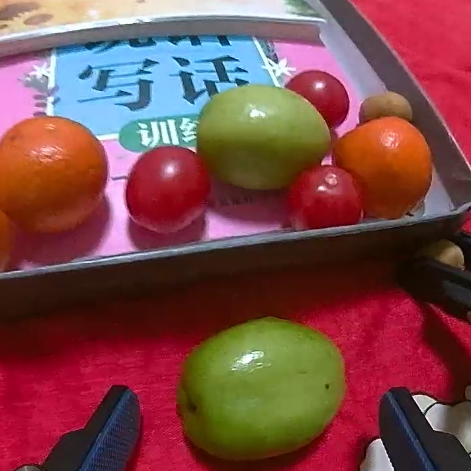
- Seen from the camera, does reaching the red tomato at (166, 192) from its right put the hand between the green fruit at (262, 386) and the red tomato at (166, 192)?
- yes
- Tracing a straight line with your finger from the green fruit at (262, 386) toward the red tomato at (166, 192), do you move right or left?
- left
- If you read the image row by row starting at the bottom edge, which of the red tomato at (166, 192) or the green fruit at (262, 386) comes up first?
- the green fruit
